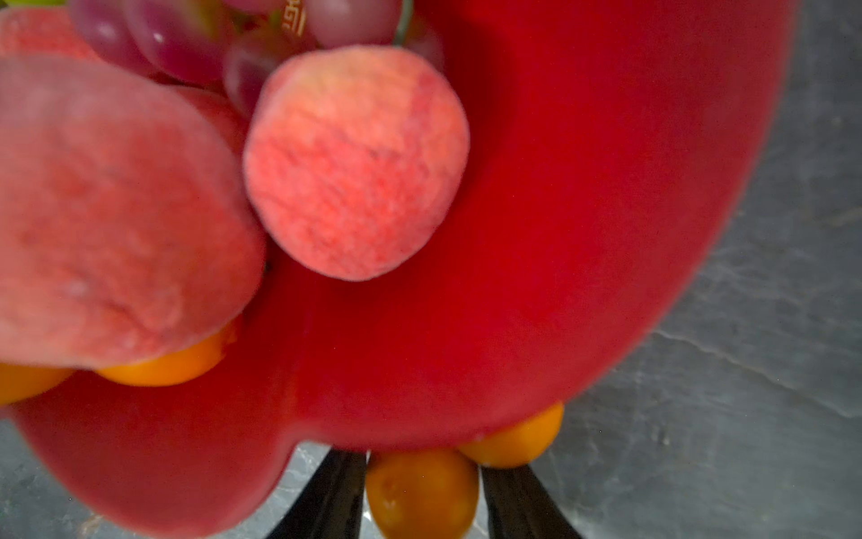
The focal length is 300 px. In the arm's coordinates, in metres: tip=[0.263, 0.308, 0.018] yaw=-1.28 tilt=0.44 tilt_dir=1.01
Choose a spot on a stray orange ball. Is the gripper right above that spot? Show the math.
Stray orange ball: at (423, 485)
Going straight down, the gripper lands at: (418, 439)
Error right in the image ≈ 0.007 m
Error up in the image ≈ 0.002 m
Image right, in the arm's axes = (cos(yaw), sin(yaw)) = (cos(-1.28), sin(-1.28)) = (0.287, -0.958)
Image up, in the arm's axes = (-sin(yaw), cos(yaw)) = (0.958, 0.287)
Move = error right × image right + error up × image up = 0.007 × (0.287, -0.958) + 0.002 × (0.958, 0.287) = (0.004, -0.006) m
Goal = tip + move = (0.263, 0.308) + (0.004, -0.006) = (0.267, 0.302) m
Length of the move = √(0.004² + (-0.006)²) = 0.007 m
Lined up (within 0.02 m)? 0.007 < 0.02, so yes
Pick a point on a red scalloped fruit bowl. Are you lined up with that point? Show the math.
Red scalloped fruit bowl: at (513, 322)
Going straight down, the gripper lands at: (418, 439)
Error right in the image ≈ 0.025 m
Error up in the image ≈ 0.050 m
Image right, in the arm's axes = (cos(yaw), sin(yaw)) = (cos(-1.28), sin(-1.28)) = (0.287, -0.958)
Image up, in the arm's axes = (-sin(yaw), cos(yaw)) = (0.958, 0.287)
Move = error right × image right + error up × image up = 0.025 × (0.287, -0.958) + 0.050 × (0.958, 0.287) = (0.055, -0.010) m
Goal = tip + move = (0.263, 0.308) + (0.055, -0.010) = (0.318, 0.298) m
Length of the move = √(0.055² + (-0.010)²) = 0.056 m
Lined up (within 0.02 m)? 0.056 ≥ 0.02, so no
